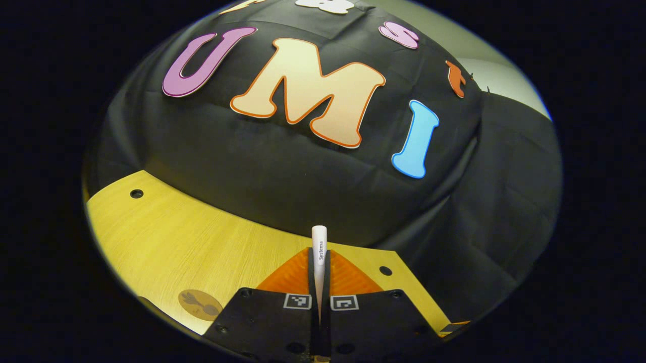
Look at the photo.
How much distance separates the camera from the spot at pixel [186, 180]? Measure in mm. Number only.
378
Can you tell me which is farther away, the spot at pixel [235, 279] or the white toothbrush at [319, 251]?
spot at pixel [235, 279]
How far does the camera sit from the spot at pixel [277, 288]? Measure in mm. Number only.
74
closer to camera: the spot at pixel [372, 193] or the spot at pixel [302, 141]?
spot at pixel [302, 141]
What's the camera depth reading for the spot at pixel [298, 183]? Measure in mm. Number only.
456
